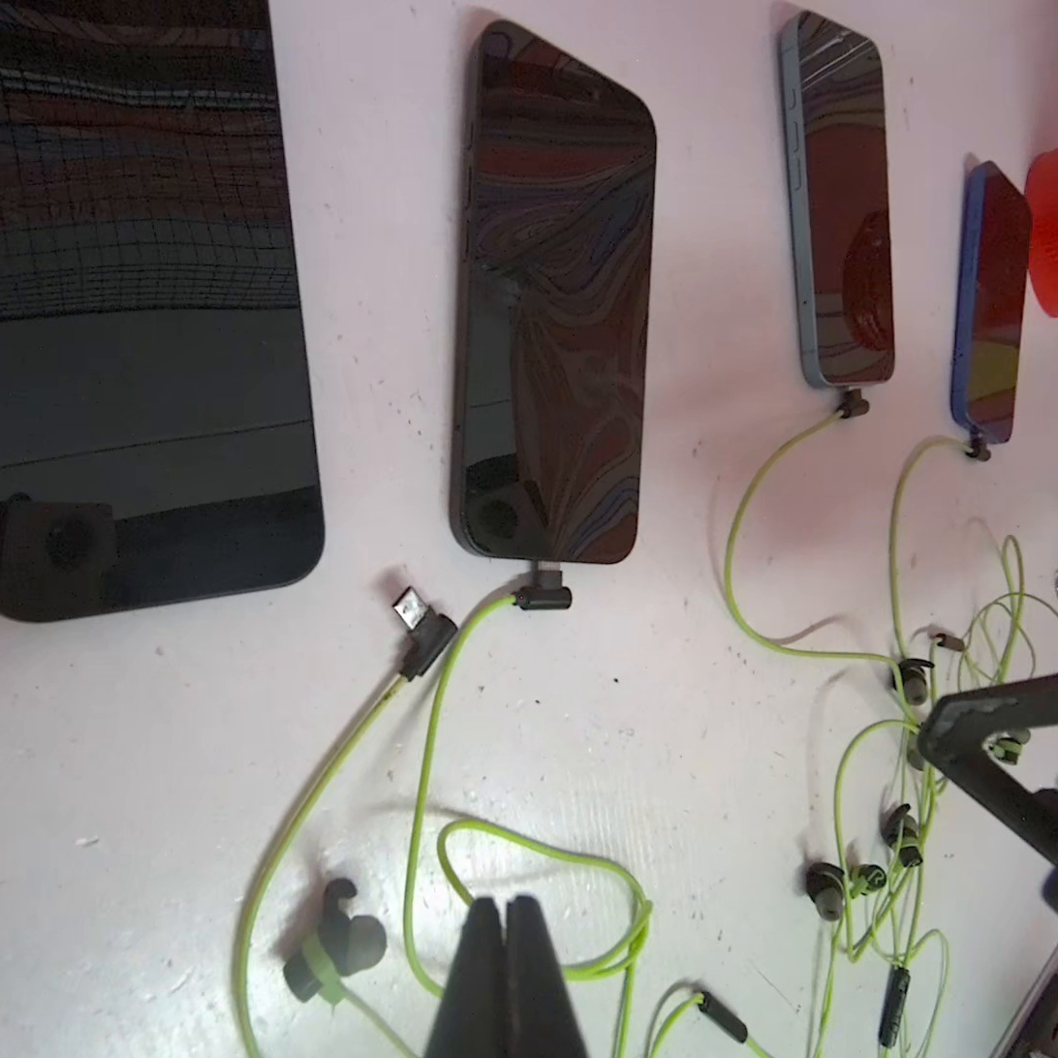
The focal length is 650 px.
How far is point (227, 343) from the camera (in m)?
0.150
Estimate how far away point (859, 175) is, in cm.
30.1
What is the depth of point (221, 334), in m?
0.149
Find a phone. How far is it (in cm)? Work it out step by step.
Position in the image: (560, 131)
Opposite edges: (542, 561), (565, 52)
Apparent span = √((565 − 542)² + (561 − 52)²) = 510 px
True span ≈ 15.1 cm
Distance = focal length × true span / apparent span = 650 × 15.1 / 510 = 19.2 cm
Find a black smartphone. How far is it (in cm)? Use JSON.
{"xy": [88, 139], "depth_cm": 13.4}
